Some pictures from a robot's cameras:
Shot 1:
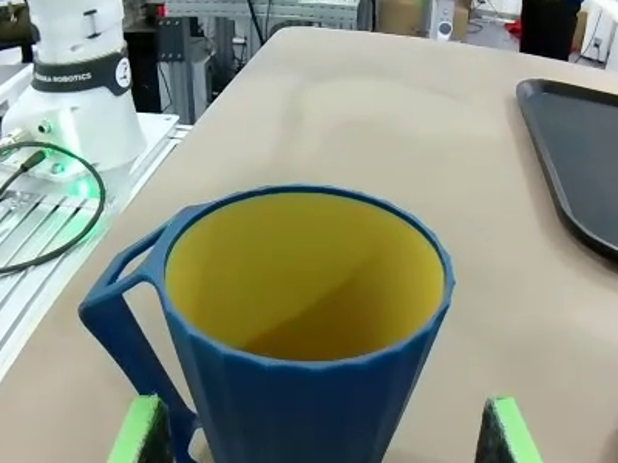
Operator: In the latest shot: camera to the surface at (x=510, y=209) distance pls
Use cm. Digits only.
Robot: 39.6
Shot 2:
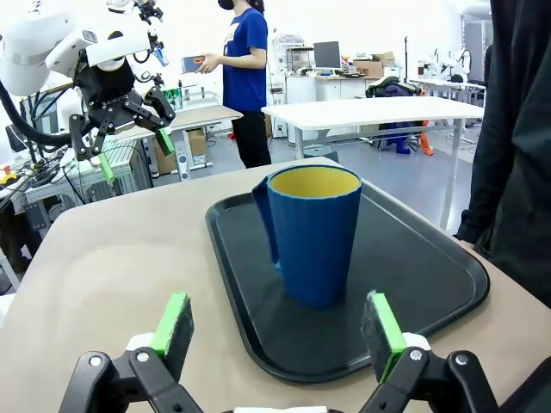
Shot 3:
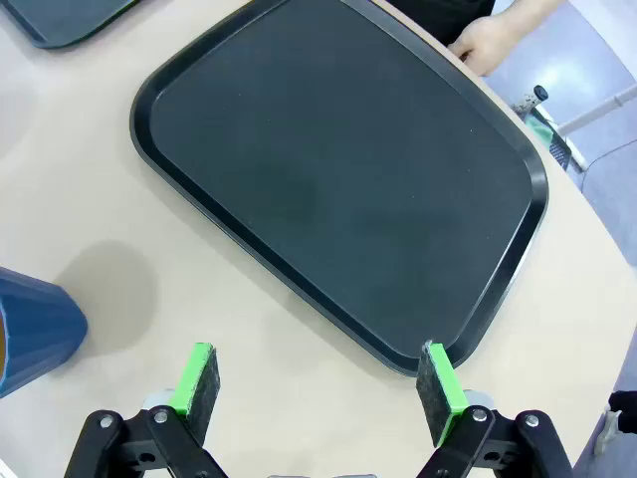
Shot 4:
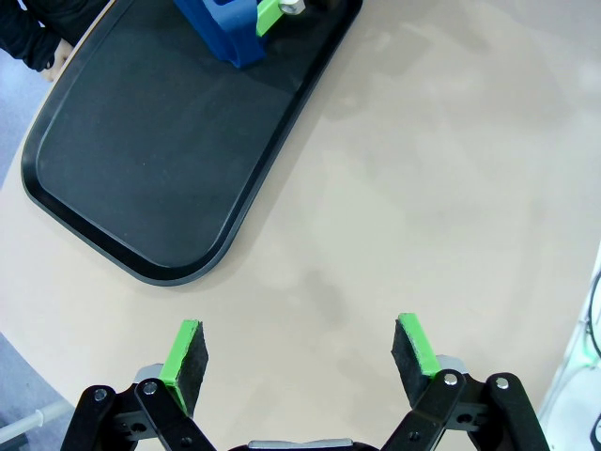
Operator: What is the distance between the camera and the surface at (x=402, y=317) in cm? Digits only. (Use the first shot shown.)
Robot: 17.3
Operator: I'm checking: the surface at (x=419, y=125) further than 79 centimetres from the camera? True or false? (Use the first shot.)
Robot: False.
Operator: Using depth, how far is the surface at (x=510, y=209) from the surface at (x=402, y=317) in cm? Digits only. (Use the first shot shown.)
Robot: 25.7
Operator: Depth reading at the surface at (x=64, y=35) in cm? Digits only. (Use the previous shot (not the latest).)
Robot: 24.4
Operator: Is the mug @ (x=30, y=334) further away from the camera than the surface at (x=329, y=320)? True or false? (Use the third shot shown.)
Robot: False.
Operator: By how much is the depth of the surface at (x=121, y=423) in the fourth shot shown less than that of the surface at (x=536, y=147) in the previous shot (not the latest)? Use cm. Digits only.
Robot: 25.3
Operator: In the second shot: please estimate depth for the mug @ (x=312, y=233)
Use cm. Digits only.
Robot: 25.0
